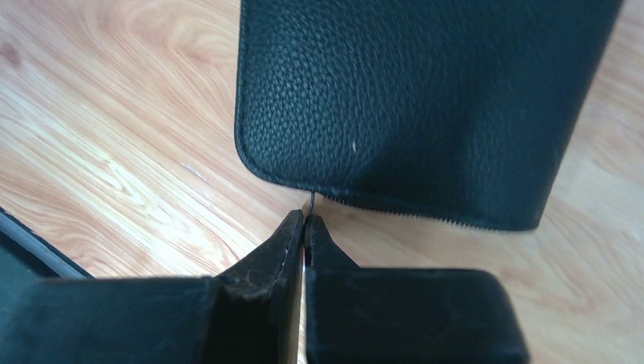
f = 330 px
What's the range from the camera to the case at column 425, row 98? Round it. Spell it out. eleven centimetres
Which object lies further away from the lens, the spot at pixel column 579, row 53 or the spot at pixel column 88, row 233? the spot at pixel column 88, row 233
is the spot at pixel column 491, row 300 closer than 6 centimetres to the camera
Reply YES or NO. YES
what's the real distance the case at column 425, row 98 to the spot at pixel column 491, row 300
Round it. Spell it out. nine centimetres
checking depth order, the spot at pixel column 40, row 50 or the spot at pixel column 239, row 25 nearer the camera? the spot at pixel column 239, row 25
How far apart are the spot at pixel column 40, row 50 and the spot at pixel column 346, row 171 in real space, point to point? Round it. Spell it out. nineteen centimetres
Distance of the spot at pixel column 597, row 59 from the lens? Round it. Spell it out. ten centimetres
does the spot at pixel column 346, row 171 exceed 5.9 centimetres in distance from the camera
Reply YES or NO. YES
